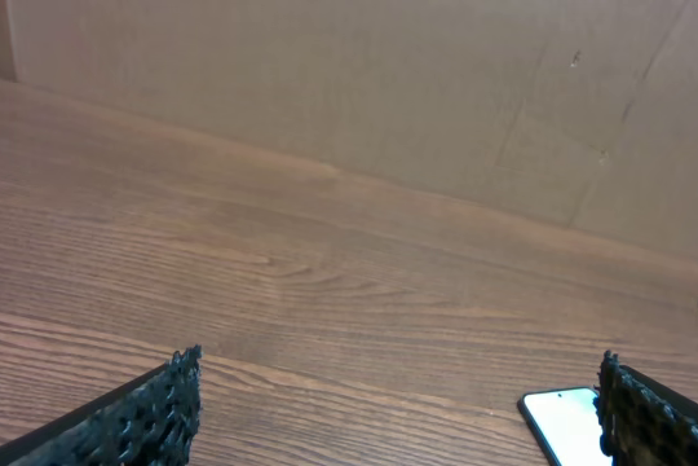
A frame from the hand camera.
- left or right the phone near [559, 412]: Right.
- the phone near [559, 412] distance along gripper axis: 16 centimeters.
